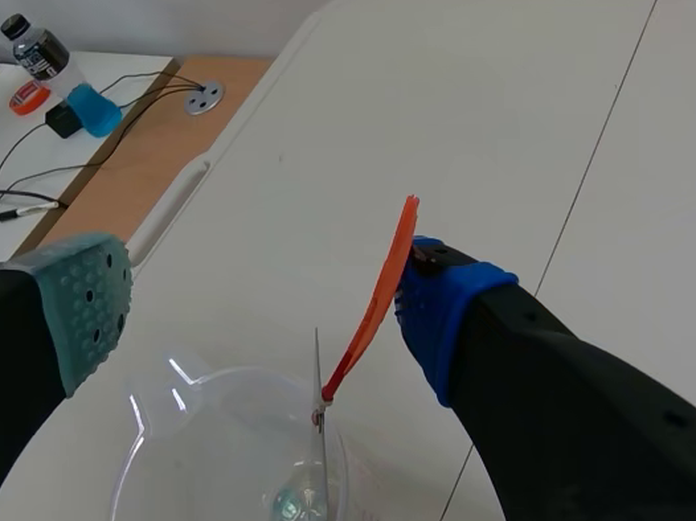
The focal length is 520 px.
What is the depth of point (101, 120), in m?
0.892
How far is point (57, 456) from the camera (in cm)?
31.7
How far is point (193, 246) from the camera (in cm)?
37.2
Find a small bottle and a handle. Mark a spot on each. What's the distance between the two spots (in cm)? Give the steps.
Small bottle: pixel (37, 49), depth: about 76.7 cm
Handle: pixel (189, 177), depth: about 42.3 cm
Gap in the image plane: about 38.8 cm
Depth gap = 76.7 - 42.3 = 34.4 cm
Straight-line distance = sqrt(gap in the image plane^2 + depth gap^2) = sqrt(38.8^2 + 34.4^2) = 51.9 cm
